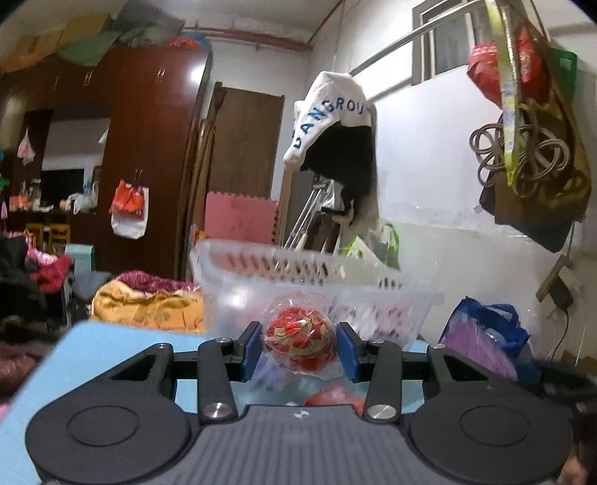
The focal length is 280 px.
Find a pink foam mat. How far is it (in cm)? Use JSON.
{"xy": [238, 216], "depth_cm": 268.3}
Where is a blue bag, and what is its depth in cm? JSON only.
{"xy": [496, 331], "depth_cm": 63.0}
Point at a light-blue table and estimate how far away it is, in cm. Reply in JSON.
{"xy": [111, 347], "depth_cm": 25.7}
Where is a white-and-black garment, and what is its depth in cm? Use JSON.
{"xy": [335, 137], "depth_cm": 127.7}
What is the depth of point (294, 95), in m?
2.650
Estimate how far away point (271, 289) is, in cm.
20.0
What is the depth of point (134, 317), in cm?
84.4
